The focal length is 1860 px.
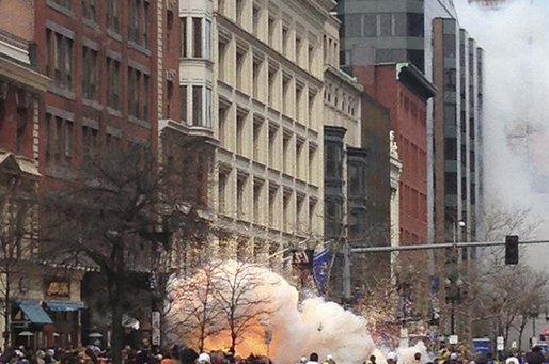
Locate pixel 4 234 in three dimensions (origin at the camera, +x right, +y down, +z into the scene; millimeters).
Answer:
(-7790, 1513, 53693)

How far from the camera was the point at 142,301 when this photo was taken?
191ft

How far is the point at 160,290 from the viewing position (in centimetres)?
5604

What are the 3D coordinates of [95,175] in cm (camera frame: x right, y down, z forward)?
(-490, -17, 5089)

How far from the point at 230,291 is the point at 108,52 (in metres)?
12.0

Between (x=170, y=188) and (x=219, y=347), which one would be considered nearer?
(x=170, y=188)

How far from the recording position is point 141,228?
48.9 meters

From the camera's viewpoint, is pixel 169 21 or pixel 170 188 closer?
pixel 170 188

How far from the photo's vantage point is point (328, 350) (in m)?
63.3

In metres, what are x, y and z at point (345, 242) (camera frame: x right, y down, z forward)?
(2.56, 2.19, 66.88)

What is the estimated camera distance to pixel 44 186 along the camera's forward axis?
62.3 m

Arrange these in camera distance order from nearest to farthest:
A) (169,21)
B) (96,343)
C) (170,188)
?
(170,188), (96,343), (169,21)

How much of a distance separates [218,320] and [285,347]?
2.62 metres

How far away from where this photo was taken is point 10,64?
195ft

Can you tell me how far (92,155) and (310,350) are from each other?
14.6 metres

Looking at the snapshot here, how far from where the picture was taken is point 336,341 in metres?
63.8

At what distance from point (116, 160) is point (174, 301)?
10802mm

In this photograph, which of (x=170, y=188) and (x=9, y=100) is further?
(x=9, y=100)

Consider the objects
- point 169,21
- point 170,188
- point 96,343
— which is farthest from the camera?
point 169,21

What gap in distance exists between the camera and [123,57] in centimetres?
7144

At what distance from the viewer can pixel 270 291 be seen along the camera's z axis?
210 ft

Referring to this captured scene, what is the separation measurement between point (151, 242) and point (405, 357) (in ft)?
45.0

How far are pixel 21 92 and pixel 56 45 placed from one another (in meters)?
3.95
